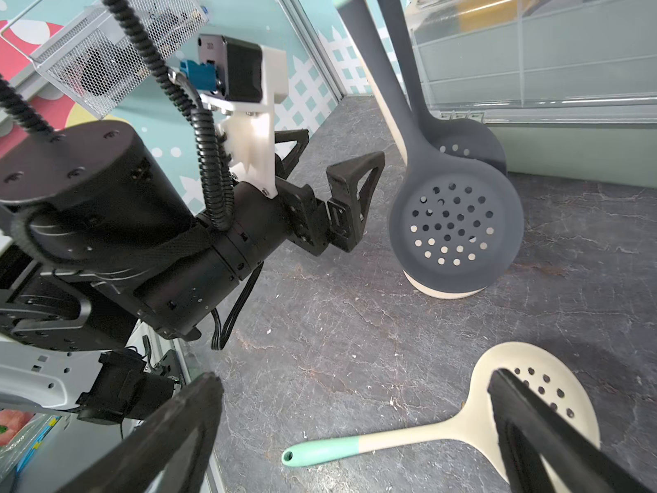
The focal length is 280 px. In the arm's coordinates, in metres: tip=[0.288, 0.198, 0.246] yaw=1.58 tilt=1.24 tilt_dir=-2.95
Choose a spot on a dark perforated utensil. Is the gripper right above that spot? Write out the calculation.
Dark perforated utensil: pixel (456, 214)
Where the gripper would land: (476, 463)
Offset right in the picture ~ 0.049 m, ignoring height (the point only appears left of the landing spot because of the viewpoint)
Offset up in the picture ~ 0.142 m
Picture right, in the arm's axes = (cos(yaw), sin(yaw)) = (cos(1.58), sin(1.58)) = (-0.009, 1.000)
Picture up, in the arm's axes = (-sin(yaw), cos(yaw)) = (-1.000, -0.009)
Move = offset right * picture right + offset up * picture up = 0.049 * (-0.009, 1.000) + 0.142 * (-1.000, -0.009) = (-0.142, 0.048) m
Target = tip + move = (0.288, 0.198) + (-0.142, 0.048) = (0.146, 0.246) m
Length of the move = sqrt((-0.142)**2 + 0.048**2) = 0.150 m
Lined up (within 0.02 m)? 0.150 >= 0.02, so no
